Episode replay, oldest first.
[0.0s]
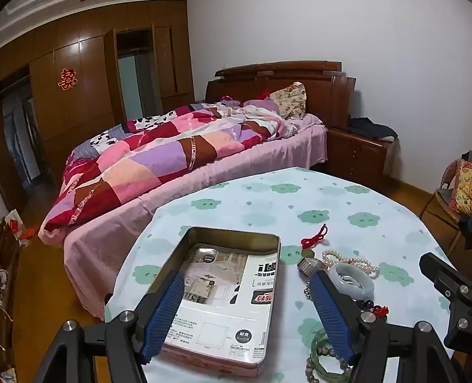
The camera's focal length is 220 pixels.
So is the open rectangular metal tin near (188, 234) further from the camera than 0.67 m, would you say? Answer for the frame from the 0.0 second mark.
No.
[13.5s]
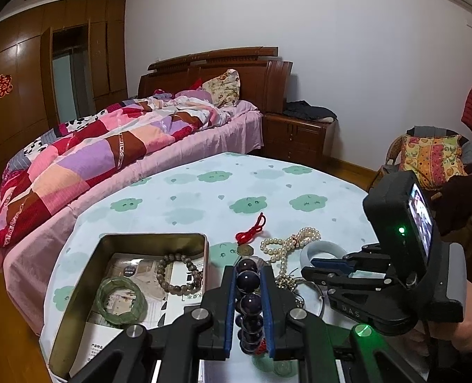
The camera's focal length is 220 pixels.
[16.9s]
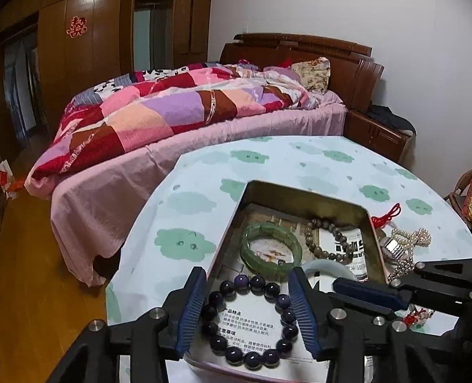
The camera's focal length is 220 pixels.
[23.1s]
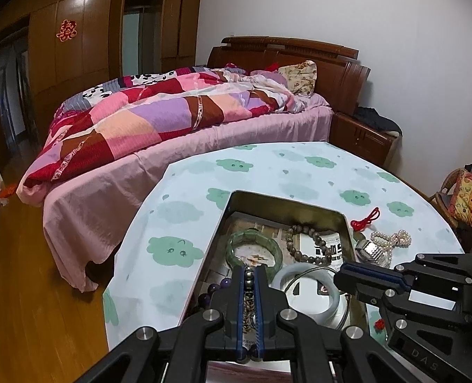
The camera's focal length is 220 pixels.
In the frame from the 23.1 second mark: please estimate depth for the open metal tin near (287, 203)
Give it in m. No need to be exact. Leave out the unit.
0.3
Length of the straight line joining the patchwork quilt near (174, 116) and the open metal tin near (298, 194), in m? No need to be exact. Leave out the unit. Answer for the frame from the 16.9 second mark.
0.7
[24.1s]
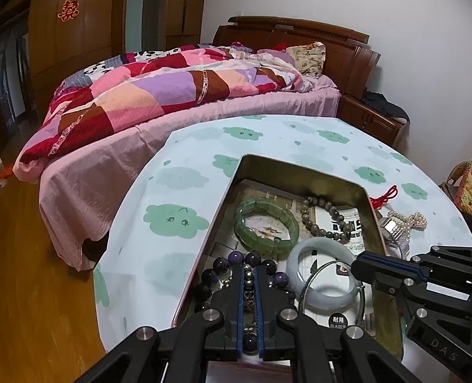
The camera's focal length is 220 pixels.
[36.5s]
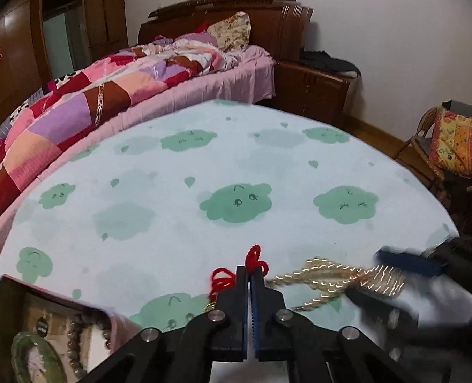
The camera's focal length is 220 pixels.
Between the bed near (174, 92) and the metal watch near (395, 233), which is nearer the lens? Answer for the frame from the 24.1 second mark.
metal watch
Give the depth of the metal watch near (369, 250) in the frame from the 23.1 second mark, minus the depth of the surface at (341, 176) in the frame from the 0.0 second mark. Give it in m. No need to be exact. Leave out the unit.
-1.4
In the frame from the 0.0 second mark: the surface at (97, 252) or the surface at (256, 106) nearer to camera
surface at (97, 252)
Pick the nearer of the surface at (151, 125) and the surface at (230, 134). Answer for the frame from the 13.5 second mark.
surface at (151, 125)
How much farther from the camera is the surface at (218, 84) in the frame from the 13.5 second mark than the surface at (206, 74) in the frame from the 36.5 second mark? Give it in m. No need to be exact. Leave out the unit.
0.7
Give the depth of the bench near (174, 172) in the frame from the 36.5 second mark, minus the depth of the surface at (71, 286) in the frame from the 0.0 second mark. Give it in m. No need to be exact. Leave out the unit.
-0.8
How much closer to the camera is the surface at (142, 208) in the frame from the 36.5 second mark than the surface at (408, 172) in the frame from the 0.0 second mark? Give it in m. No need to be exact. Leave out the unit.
1.3
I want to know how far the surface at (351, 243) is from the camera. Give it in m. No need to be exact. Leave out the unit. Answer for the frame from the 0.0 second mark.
0.3
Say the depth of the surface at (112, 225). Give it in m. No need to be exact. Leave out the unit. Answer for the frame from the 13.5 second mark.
0.3
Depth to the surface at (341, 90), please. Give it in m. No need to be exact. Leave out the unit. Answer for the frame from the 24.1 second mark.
1.5
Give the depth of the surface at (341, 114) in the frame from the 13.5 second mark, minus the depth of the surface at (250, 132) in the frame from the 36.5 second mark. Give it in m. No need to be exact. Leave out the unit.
1.4
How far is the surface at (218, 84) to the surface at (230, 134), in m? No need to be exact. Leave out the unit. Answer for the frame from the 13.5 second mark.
0.7
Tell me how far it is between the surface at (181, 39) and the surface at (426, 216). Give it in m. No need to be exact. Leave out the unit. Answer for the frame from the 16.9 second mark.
3.5
